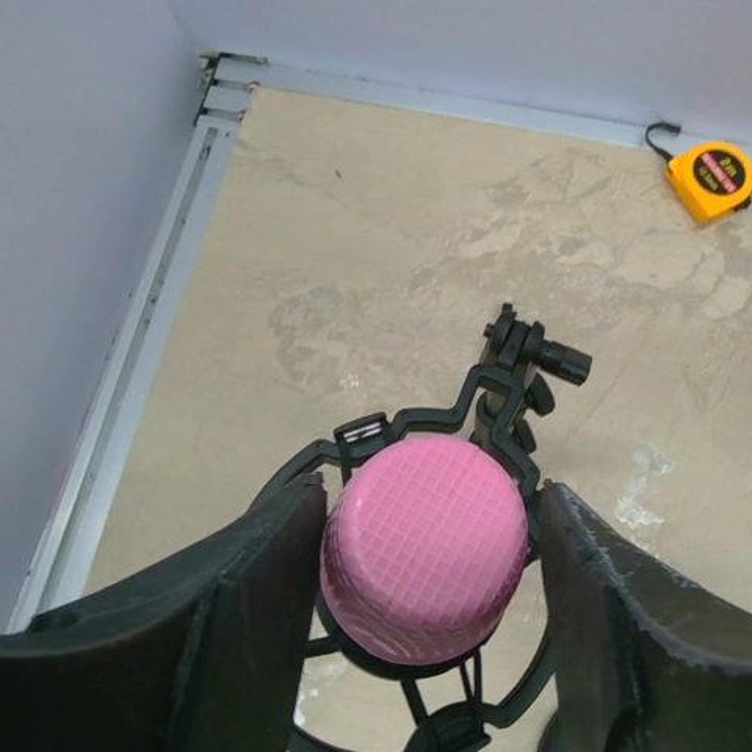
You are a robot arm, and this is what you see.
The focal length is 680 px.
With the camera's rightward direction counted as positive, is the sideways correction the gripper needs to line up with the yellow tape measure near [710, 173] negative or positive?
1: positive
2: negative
1
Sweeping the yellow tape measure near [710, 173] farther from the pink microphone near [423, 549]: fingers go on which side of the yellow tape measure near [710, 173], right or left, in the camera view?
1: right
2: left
2
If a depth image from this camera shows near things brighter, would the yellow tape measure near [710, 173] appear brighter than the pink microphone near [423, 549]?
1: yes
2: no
2
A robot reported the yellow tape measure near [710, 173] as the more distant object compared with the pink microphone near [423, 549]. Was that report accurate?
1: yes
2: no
1
